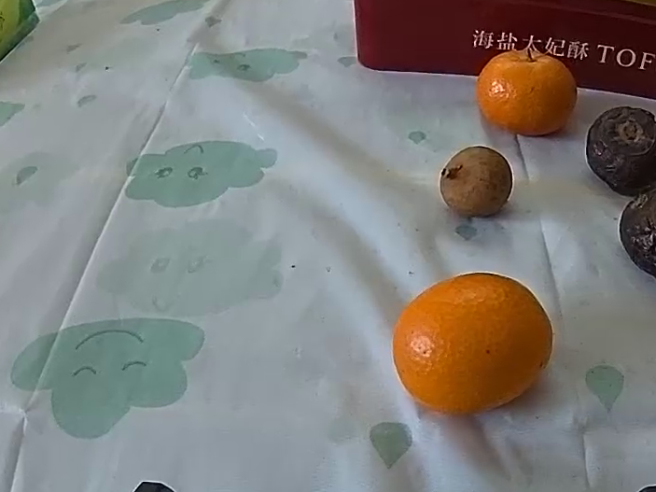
Operator: If the small brownish fruit located at (475,176) gets towed away from the middle of the image, which side goes first, right or left?
Robot: Right.
Operator: If you convert top-origin pixel y to y-up coordinates using y' = height - y, which has the smaller y', the smooth orange located at (470,345) or the small brownish fruit located at (475,176)?
Robot: The smooth orange.
Operator: Is the small brownish fruit located at (475,176) lost if only the left half of the frame is kept?
Robot: Yes.
